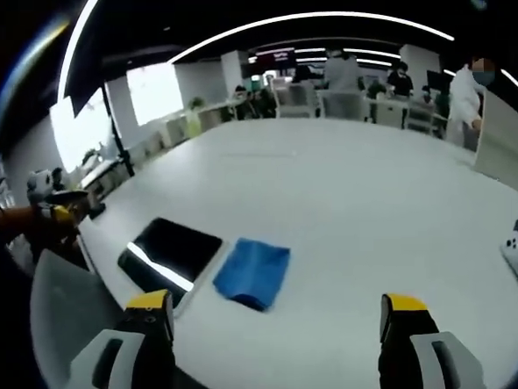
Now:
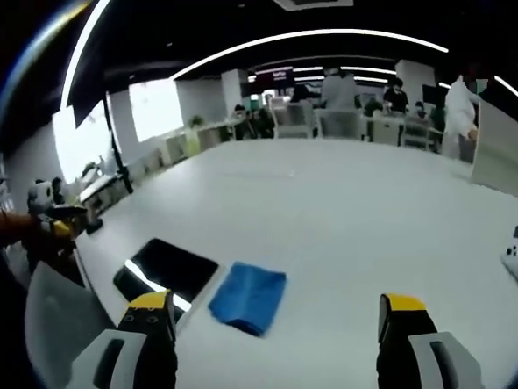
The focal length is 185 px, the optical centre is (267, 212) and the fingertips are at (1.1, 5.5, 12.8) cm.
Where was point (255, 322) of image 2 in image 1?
[259, 297]
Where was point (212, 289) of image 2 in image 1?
[216, 265]
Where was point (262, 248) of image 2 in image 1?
[266, 225]
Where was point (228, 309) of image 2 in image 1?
[232, 284]
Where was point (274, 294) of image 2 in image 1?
[279, 269]
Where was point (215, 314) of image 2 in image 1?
[219, 290]
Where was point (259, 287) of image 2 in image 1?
[265, 261]
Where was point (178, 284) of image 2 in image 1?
[181, 264]
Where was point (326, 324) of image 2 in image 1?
[329, 300]
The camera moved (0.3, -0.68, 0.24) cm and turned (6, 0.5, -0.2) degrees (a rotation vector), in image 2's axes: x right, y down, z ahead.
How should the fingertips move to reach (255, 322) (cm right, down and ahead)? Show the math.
In image 1: (259, 297)
Lens distortion: too large to triangulate
Estimated depth ≈ 19.0 cm
Right of the camera ≈ -1.4 cm
Down from the camera ≈ 13.0 cm
From the fingertips = (right, down, depth) - fingertips = (-1.4, 13.0, 19.0) - (1.1, 5.5, 12.8) = (-2.5, 7.5, 6.2) cm
Between the fingers? no
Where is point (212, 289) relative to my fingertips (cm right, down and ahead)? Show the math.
In image 1: (216, 265)
Lens distortion: small
With the camera's turn undone = (216, 265) rotated by (-6, -0.5, 0.2) degrees = (212, 287)
Parallax in y = 287 - 289 = -2 px, too small to triangulate
Estimated depth ≈ 26.3 cm
Right of the camera ≈ -8.6 cm
Down from the camera ≈ 12.1 cm
From the fingertips = (right, down, depth) - fingertips = (-8.6, 12.1, 26.3) - (1.1, 5.5, 12.8) = (-9.7, 6.6, 13.5) cm
Between the fingers? no
